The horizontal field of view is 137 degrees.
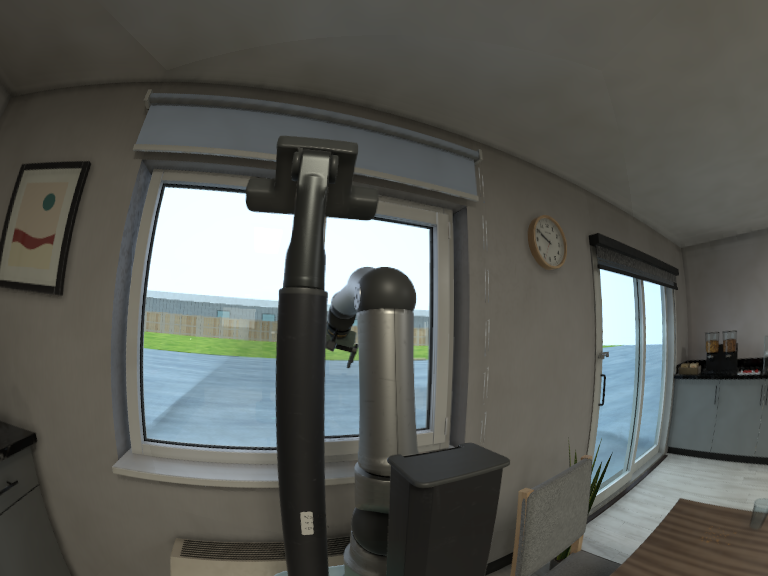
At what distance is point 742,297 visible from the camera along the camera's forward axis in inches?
76.66

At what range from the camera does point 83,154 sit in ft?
2.635

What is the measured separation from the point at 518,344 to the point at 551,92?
116.5cm

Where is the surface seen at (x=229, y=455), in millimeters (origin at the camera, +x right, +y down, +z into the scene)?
(-571, 619, 985)

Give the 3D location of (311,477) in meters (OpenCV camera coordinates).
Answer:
(-0.074, 0.194, 0.284)

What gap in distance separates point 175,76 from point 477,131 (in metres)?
1.428

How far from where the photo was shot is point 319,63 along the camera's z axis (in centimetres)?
100.8

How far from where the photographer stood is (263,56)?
93.8cm

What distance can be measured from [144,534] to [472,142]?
2310 millimetres

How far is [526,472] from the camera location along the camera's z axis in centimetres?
139.0

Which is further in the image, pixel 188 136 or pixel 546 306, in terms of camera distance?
pixel 546 306

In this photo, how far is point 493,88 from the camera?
1104mm

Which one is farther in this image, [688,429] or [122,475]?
[688,429]

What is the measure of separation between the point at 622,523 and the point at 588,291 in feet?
5.661

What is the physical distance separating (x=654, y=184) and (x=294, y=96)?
229.8 centimetres

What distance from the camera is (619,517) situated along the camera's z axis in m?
1.470

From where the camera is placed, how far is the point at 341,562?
2.815 ft

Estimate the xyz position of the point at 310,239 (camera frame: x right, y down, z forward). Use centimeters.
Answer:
(-7.5, -4.9, 32.0)

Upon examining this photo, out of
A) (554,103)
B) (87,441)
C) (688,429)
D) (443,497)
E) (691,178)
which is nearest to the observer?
(443,497)

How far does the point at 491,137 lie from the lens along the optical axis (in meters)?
1.465

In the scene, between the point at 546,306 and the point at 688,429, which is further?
the point at 688,429

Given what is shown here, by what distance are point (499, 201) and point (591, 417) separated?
1.459 meters

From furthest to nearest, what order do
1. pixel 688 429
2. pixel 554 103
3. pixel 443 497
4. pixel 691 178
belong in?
pixel 688 429, pixel 691 178, pixel 554 103, pixel 443 497
